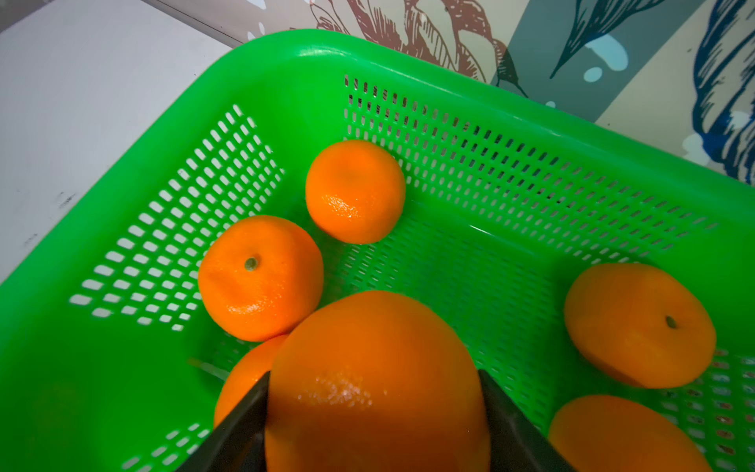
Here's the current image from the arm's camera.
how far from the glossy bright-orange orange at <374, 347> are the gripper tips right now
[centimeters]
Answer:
3.1 cm
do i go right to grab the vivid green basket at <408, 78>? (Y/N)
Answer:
Y
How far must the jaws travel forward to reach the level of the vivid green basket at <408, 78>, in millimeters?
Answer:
130 mm
